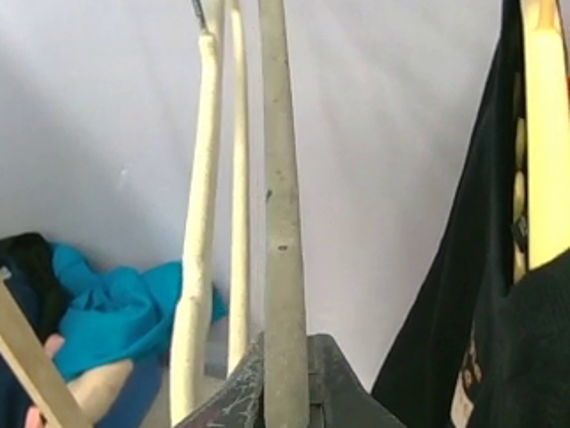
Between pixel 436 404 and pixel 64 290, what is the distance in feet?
1.39

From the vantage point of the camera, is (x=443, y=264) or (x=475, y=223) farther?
(x=443, y=264)

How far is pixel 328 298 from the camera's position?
0.72 meters

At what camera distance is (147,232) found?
76.1 cm

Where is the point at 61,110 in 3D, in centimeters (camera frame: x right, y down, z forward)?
(-21.7, -10.0, 68.8)

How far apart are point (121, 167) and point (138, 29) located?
6.51 inches

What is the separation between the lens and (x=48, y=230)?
82.7cm

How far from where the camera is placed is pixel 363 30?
511mm

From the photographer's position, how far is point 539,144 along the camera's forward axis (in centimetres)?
18.6

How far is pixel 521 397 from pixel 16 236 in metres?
0.76

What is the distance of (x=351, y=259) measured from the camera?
0.67 meters

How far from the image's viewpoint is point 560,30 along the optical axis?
218 millimetres

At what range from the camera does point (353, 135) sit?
0.58 metres

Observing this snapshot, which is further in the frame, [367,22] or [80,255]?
[80,255]

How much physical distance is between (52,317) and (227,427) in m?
0.66

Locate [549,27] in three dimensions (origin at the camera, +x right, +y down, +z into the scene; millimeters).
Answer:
(82, -58, 214)

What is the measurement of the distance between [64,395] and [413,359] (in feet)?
0.90

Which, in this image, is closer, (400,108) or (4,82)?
(400,108)

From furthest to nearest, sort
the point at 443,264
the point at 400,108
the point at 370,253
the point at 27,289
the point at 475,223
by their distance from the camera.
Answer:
the point at 27,289
the point at 370,253
the point at 400,108
the point at 443,264
the point at 475,223

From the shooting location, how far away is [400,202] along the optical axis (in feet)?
1.97

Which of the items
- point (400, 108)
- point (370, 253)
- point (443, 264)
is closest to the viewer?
point (443, 264)

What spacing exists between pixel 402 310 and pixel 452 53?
11.24 inches

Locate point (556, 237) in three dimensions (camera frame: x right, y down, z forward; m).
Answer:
(0.066, 0.006, 0.166)
